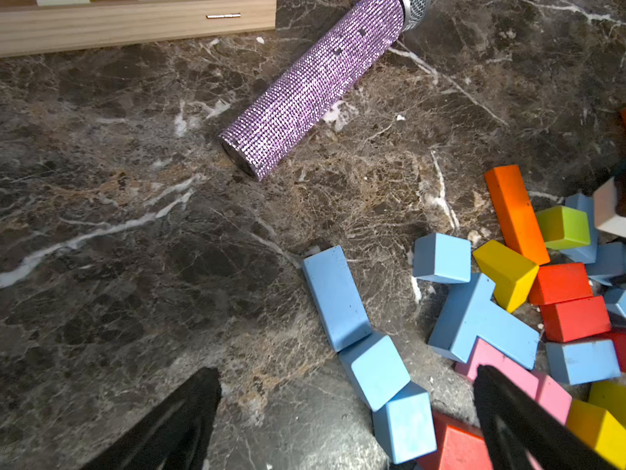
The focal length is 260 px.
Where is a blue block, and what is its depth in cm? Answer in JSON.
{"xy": [345, 322], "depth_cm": 17.3}
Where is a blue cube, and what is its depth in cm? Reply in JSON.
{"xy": [441, 252], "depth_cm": 18.8}
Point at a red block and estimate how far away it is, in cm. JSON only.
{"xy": [574, 319], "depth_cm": 22.4}
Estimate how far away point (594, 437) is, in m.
0.189
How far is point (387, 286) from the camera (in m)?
0.203
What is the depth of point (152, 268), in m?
0.164
